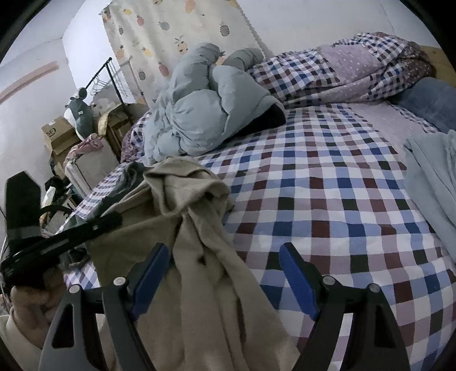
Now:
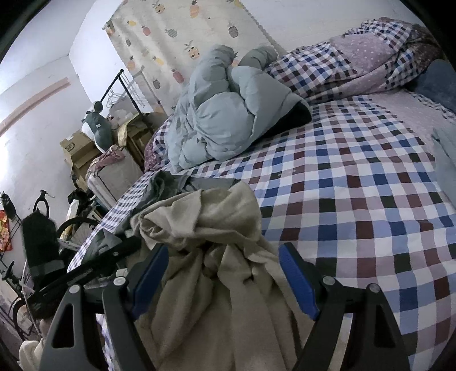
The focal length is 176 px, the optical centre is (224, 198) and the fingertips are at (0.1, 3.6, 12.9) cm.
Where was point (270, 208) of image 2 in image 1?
[231, 203]
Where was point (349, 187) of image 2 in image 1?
[310, 188]
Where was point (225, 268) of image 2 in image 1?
[178, 252]
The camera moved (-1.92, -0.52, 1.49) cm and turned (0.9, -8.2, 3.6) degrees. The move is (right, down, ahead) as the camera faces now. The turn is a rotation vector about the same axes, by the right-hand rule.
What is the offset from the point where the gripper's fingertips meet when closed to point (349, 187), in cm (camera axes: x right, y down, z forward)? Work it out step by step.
Same point in image 1: (310, 188)
Lens distortion: too large to triangulate
Estimated depth ≈ 21.2 cm
Right of the camera ≈ 18.5 cm
Down from the camera ≈ -1.5 cm
Offset = (right, down, depth) - fingertips = (18.5, -1.5, 21.2) - (0.1, 3.6, 12.9) = (18.4, -5.1, 8.3) cm
Would closing now pinch that exact spot? no
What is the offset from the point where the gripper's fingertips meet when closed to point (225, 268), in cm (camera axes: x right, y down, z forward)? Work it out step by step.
Same point in image 1: (178, 252)
Lens distortion: too large to triangulate
Estimated depth ≈ 15.6 cm
Right of the camera ≈ 0.0 cm
Down from the camera ≈ 6.6 cm
Offset = (right, down, depth) - fingertips = (0.0, 6.6, 15.6) - (0.1, 3.6, 12.9) = (-0.1, 3.0, 2.7) cm
Would closing now pinch that exact spot? no
